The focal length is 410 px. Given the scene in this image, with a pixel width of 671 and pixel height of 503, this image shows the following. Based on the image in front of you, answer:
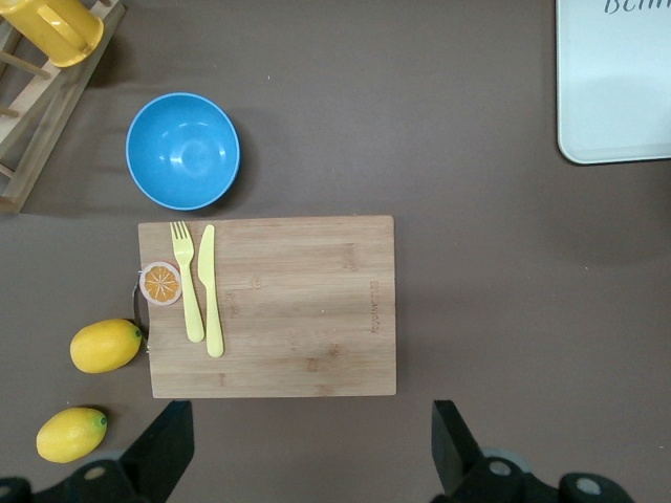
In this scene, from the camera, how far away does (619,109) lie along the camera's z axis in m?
0.502

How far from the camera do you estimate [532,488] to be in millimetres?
101

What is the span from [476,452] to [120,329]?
0.515 meters

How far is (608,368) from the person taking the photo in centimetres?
53.9

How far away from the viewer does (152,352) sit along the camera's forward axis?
0.545 meters

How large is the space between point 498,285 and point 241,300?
33.8 cm

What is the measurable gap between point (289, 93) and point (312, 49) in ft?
0.200

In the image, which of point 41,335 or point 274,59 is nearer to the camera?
point 274,59

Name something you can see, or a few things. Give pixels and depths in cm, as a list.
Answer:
- bamboo cutting board [274,306]: 53.2 cm

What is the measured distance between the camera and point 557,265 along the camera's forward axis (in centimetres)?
52.7

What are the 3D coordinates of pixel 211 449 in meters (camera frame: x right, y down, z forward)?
(-0.180, 0.272, 0.568)

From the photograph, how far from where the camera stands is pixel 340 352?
535 mm

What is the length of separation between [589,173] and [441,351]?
297 millimetres

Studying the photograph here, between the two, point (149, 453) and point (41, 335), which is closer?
point (149, 453)

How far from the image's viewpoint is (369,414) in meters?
0.556

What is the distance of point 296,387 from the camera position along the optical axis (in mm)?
543

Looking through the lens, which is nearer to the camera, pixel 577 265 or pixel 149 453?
pixel 149 453

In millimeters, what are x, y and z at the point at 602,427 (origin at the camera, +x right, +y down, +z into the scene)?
(359, 233, 548)
